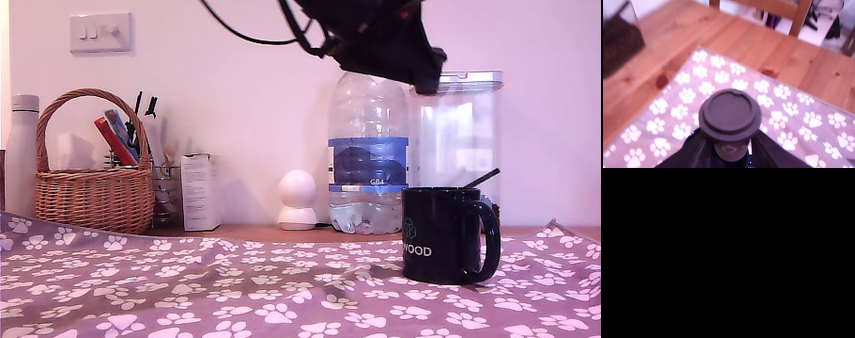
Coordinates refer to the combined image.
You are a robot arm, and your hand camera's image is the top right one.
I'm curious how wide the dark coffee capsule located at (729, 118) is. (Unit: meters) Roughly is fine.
0.03 meters
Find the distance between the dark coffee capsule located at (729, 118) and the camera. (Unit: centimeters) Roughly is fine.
10 centimeters
